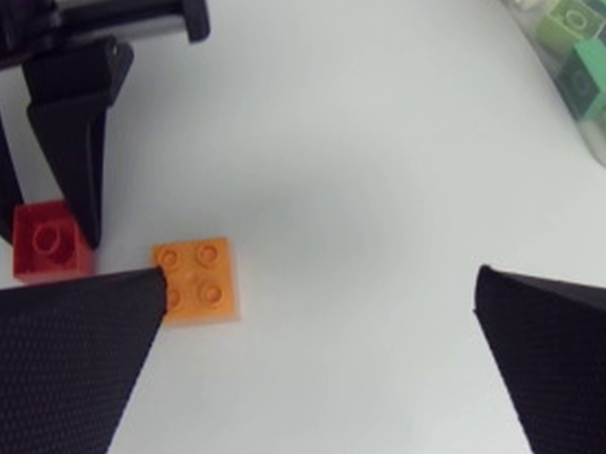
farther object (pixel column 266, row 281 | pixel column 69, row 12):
pixel column 266, row 281
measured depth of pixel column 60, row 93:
14.8 centimeters
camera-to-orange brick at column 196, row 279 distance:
19.2 centimeters
